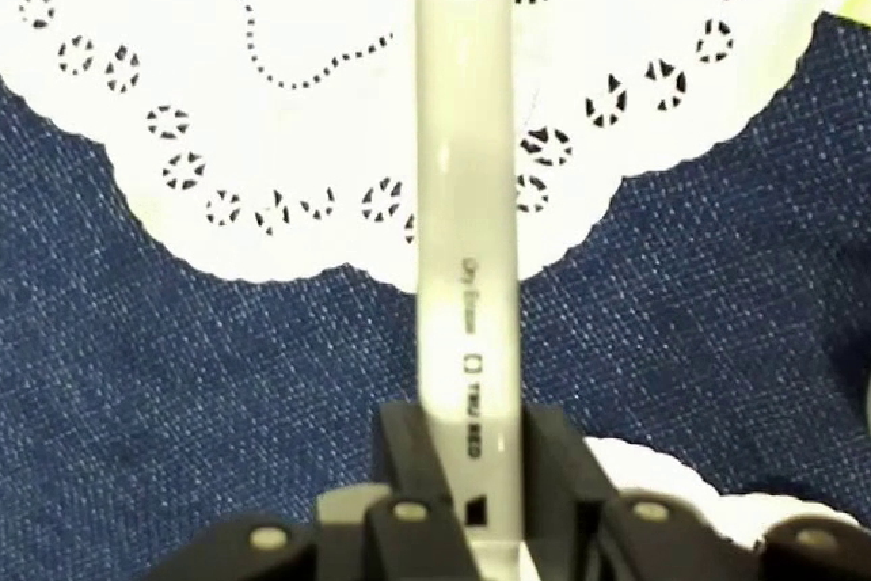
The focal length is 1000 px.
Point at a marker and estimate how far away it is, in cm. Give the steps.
Pixel: (471, 323)
Endpoints: (417, 229), (516, 227)
Span in pixels = sqrt((516 - 417)^2 + (229 - 227)^2) = 99 px
Actual span ≈ 1.6 cm
Depth = focal length * actual span / span in pixels = 1000 * 1.6 / 99 = 16.2 cm
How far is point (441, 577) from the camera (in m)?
0.109
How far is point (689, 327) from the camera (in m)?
0.306
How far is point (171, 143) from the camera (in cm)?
30.3
